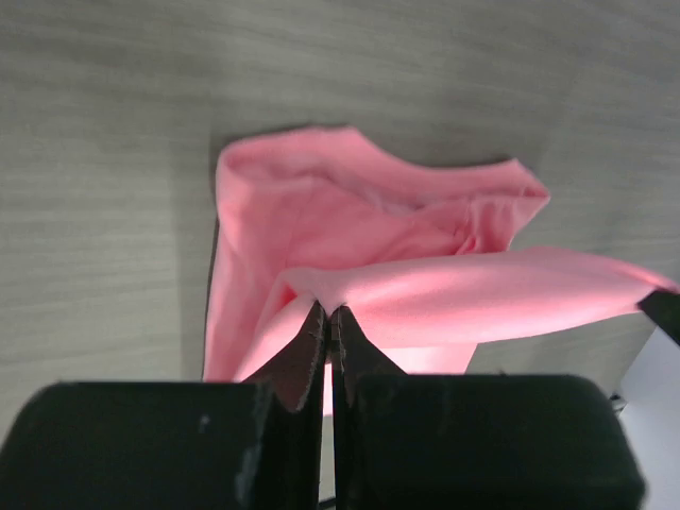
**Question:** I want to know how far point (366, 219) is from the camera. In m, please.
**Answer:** 0.263

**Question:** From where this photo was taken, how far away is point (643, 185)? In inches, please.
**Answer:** 15.5

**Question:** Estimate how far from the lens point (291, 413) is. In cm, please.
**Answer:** 4.5

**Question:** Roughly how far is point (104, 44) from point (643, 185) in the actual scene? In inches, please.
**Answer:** 17.6

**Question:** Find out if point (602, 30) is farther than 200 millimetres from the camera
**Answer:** yes

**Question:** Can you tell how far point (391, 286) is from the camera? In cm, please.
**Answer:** 17.5

